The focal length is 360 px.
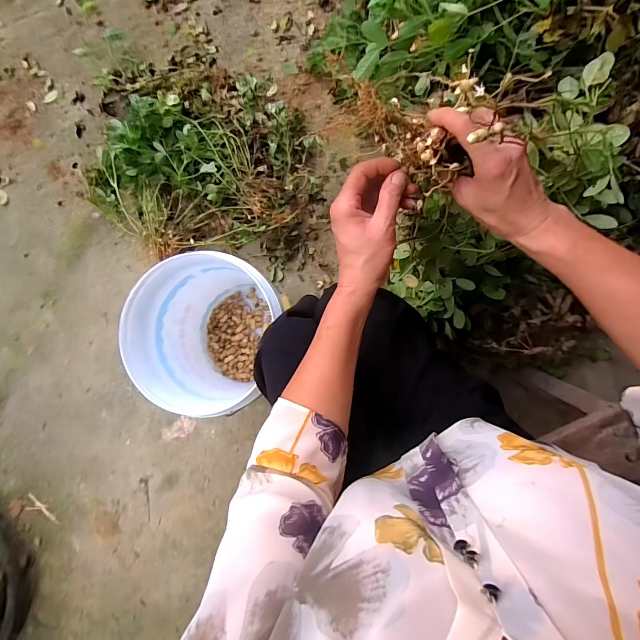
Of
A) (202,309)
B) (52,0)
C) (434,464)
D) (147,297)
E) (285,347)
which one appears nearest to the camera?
(434,464)

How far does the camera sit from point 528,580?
218 millimetres

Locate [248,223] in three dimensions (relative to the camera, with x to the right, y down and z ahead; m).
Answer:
(-0.198, -0.267, 0.996)

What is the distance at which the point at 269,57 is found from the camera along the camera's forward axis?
3.520 feet

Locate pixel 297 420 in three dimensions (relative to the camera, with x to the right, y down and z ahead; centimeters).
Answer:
(-2.3, 10.3, 36.8)

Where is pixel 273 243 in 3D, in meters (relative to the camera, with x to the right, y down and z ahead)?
(-0.129, -0.213, 1.000)

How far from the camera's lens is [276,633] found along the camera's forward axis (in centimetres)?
21.2

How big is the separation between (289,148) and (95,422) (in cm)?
95.5

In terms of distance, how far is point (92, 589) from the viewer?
102.6 centimetres

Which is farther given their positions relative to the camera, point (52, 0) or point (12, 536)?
point (52, 0)

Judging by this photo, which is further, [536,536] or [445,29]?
[445,29]

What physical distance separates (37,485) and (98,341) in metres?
0.456

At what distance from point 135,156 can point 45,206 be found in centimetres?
44.5

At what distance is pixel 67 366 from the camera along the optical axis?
106.6cm

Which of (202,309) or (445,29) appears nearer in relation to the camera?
(445,29)

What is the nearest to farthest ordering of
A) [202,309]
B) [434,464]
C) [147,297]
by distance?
[434,464], [147,297], [202,309]

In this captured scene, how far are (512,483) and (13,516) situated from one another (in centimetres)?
134.6

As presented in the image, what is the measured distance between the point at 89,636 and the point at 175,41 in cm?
177.6

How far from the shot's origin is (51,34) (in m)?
1.191

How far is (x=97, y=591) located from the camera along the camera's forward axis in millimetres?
1026

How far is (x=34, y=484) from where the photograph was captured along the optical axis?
1066 millimetres

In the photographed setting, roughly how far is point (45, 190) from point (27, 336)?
1.528 feet

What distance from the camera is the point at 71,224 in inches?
45.33
